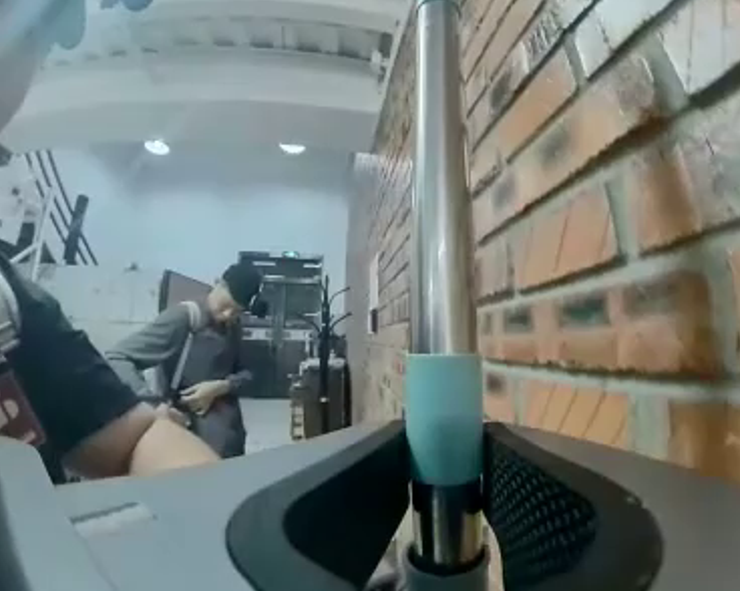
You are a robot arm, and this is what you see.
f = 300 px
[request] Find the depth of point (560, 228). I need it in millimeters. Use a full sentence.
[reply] The estimated depth of point (560, 228) from the camera is 180 millimeters.
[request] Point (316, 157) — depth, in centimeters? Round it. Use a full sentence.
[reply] The camera is separated from point (316, 157) by 491 centimeters.
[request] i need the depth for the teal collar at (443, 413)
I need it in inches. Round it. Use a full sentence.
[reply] Seen from the camera, the teal collar at (443, 413) lies at a depth of 4 inches.
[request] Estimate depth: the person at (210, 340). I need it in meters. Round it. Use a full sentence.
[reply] From the viewpoint of this photo, the person at (210, 340) is 1.24 meters away.
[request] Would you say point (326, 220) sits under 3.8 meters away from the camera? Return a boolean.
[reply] False
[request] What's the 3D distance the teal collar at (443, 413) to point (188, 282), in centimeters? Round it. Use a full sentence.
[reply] Going straight from the teal collar at (443, 413) to point (188, 282) covers 283 centimeters.
